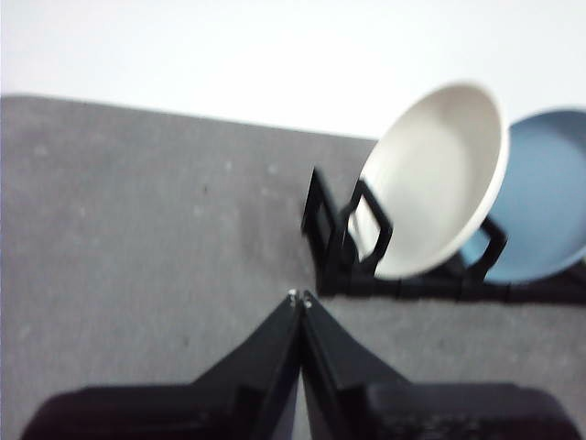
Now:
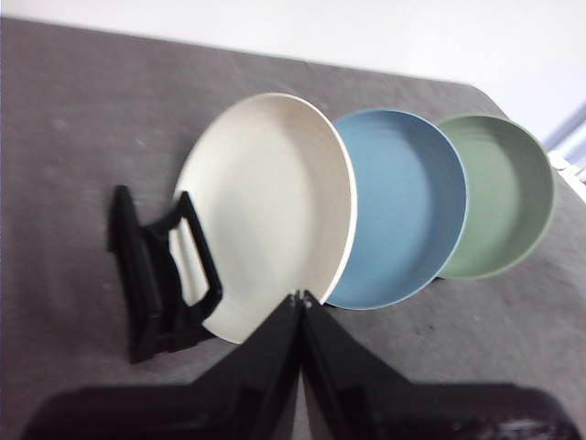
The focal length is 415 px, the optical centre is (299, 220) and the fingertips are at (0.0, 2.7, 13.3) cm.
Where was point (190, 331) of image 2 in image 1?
[365, 280]
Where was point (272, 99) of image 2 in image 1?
[442, 91]
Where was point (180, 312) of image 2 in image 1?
[355, 266]
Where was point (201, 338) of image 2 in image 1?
[373, 285]
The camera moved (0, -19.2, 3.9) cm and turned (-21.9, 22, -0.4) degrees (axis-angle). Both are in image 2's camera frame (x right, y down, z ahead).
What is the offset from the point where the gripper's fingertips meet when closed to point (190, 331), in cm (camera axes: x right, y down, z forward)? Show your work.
Same point in image 1: (365, 280)
Lens distortion: small
Without the rotation = (365, 280) rotated by (21.9, -22, 0.4) degrees = (201, 117)
Shift in y = 117 - 331 = -214 px
Pixels from centre = 117 - 220 = -103 px
Depth = (focal length · move down - pixels from centre · move ahead) / shift = (415 · (-19.2) - (-103) · 3.9) / (-214) = (-7968 - (-401.7)) / (-214) = -7566.3 / (-214) = 35.4 cm
Right of the camera = (x - centre x) · depth / focal length = (190 - 299) · 35.4 / 415 = -9.3 cm
Down from the camera = (y - centre y) · depth / focal length = (331 - 220) · 35.4 / 415 = 9.5 cm
Offset = (right, down, depth) - fingertips = (-9.3, 9.5, 35.4) - (0.0, 2.7, 13.3) = (-9.3, 6.8, 22.1) cm
Between the fingers? no
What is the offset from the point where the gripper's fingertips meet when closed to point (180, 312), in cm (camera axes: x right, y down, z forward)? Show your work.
Same point in image 1: (355, 266)
Lens distortion: small
Without the rotation = (355, 266) rotated by (21.9, -22, 0.4) degrees = (190, 101)
Shift in y = 101 - 312 = -211 px
Pixels from centre = 101 - 220 = -119 px
Depth = (focal length · move down - pixels from centre · move ahead) / shift = (415 · (-19.2) - (-119) · 3.9) / (-211) = (-7968 - (-464.1)) / (-211) = -7503.9 / (-211) = 35.6 cm
Right of the camera = (x - centre x) · depth / focal length = (180 - 299) · 35.6 / 415 = -10.2 cm
Down from the camera = (y - centre y) · depth / focal length = (312 - 220) · 35.6 / 415 = 7.9 cm
Offset = (right, down, depth) - fingertips = (-10.2, 7.9, 35.6) - (0.0, 2.7, 13.3) = (-10.2, 5.2, 22.3) cm
Between the fingers? no
